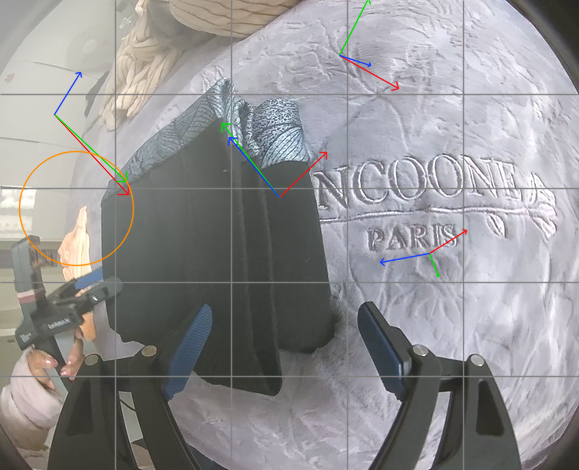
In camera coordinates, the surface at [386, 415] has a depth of 9.6 centimetres.
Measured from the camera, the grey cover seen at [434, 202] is 10.7 centimetres away.
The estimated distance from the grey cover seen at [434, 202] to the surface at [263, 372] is 13.6 centimetres.
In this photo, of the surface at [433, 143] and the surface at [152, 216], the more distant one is the surface at [152, 216].
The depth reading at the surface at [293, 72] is 13.9 centimetres.
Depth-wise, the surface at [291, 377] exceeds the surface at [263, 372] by 2.6 centimetres.
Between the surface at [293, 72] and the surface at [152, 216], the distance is 16.3 centimetres.
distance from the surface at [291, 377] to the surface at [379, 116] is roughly 18.3 centimetres
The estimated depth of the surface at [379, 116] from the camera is 11.8 centimetres.
